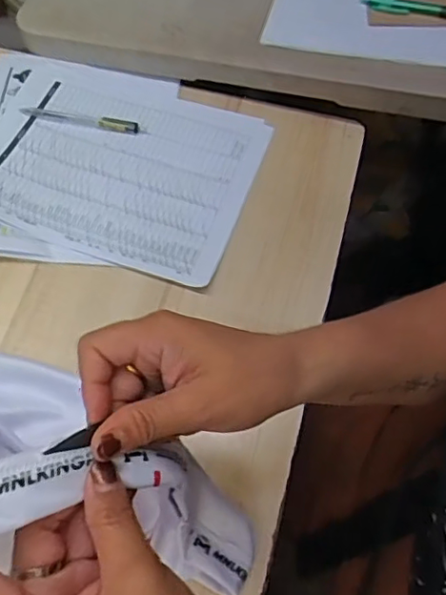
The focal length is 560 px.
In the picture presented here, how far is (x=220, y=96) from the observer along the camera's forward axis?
0.630m

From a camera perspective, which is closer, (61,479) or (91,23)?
(61,479)

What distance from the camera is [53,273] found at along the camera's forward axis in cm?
53.0

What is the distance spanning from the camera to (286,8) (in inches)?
24.04

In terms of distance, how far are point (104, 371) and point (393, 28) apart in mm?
526

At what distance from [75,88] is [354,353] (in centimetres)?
47.5

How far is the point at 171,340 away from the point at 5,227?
331 millimetres

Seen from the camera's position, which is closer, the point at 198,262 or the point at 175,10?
the point at 198,262

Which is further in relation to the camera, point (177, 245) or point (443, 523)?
point (177, 245)

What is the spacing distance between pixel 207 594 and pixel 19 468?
23.0 centimetres

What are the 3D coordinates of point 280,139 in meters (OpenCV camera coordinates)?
(0.062, -0.171, 0.604)

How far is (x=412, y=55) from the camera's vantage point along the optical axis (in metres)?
0.616

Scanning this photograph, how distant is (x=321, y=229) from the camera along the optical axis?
1.822 feet

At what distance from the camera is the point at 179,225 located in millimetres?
554

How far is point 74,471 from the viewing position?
25.8cm

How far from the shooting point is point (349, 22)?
60.6 centimetres

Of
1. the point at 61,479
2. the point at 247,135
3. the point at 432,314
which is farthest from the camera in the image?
the point at 247,135

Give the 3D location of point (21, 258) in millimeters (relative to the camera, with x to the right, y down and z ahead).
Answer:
(-192, -37, 534)

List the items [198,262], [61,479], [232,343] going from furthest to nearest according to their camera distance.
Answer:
[198,262] > [232,343] > [61,479]

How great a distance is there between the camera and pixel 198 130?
0.608m

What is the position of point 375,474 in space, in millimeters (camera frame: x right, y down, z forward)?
(132, 153, 505)

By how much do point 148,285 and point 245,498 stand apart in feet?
0.673

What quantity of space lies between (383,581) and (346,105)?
1.450ft
